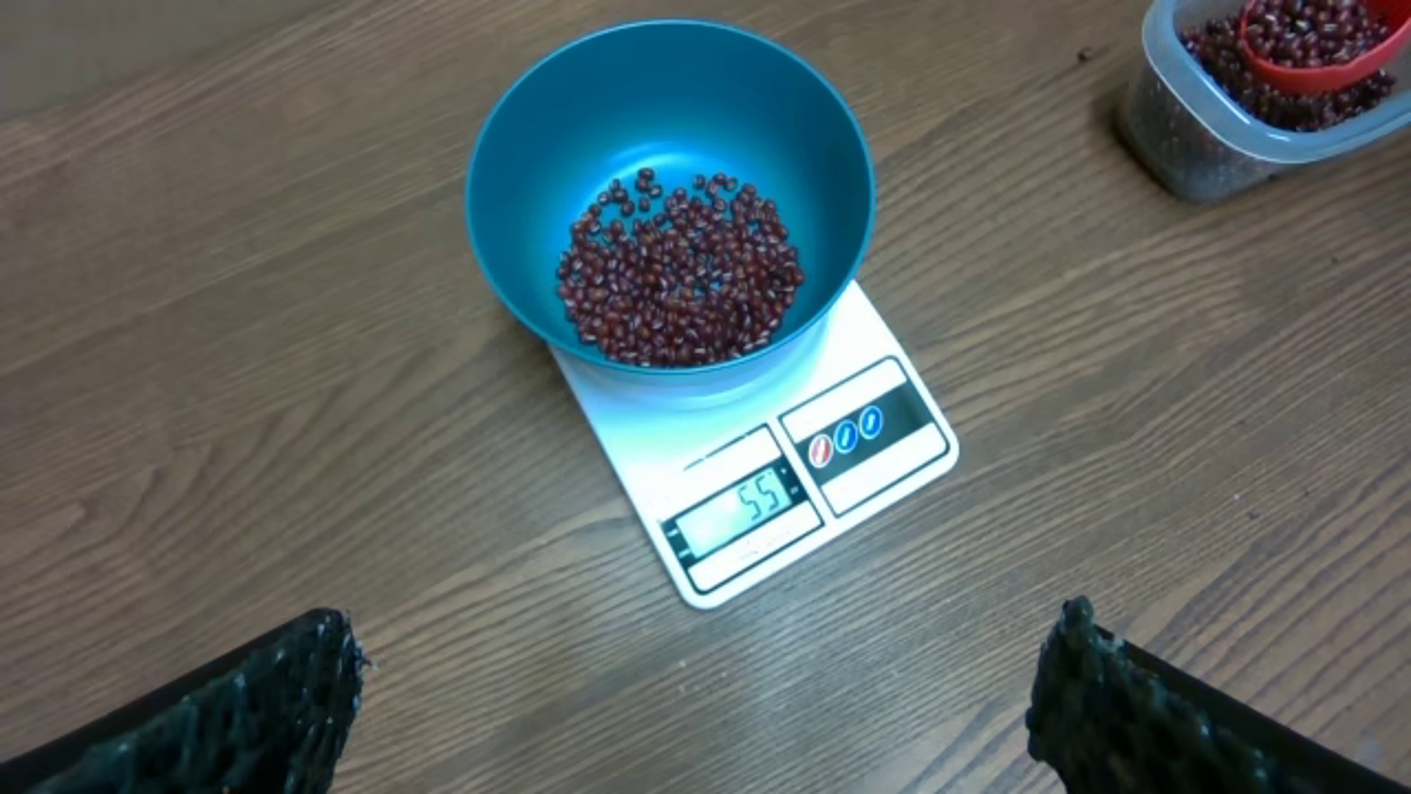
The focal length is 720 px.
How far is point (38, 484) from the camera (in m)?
0.35
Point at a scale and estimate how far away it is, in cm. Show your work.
Position in the image: (766, 451)
Edge pixels: (624, 485), (896, 339)
Size in the image = √((896 - 624)² + (485 - 339)²) = 309 px
Real size ≈ 15.2 cm
Depth = focal length × real size / size in the image = 720 × 15.2 / 309 = 35.4 cm
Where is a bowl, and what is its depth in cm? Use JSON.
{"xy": [684, 98], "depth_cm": 34.8}
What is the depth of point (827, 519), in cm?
33.7
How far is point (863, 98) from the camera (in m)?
0.43
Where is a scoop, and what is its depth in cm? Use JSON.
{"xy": [1330, 78], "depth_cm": 38.5}
